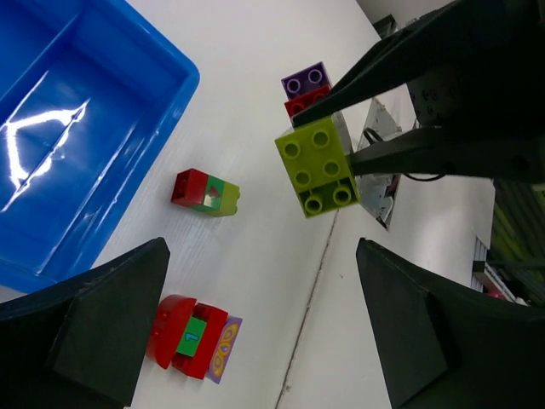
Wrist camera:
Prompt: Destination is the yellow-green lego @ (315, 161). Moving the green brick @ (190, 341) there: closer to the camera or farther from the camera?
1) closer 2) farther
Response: 1) closer

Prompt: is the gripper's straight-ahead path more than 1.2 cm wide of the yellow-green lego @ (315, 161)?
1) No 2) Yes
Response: 2) Yes

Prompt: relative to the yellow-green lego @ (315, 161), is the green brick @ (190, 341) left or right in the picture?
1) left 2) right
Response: 1) left

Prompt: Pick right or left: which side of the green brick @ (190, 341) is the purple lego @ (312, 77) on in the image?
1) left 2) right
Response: 2) right

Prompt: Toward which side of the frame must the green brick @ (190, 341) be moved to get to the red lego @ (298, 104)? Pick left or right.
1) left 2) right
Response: 2) right

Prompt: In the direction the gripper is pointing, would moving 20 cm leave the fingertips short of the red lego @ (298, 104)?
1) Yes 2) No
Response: 2) No

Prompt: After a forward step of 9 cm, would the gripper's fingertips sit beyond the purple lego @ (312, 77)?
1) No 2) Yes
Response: 1) No

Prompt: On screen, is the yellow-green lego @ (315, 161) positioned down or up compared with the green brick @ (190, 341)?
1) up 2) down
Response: 1) up

